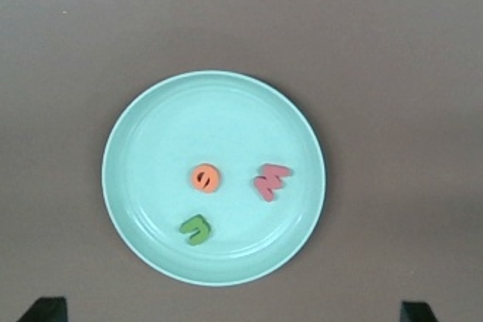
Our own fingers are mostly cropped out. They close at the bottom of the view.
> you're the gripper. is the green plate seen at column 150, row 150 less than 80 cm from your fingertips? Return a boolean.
true
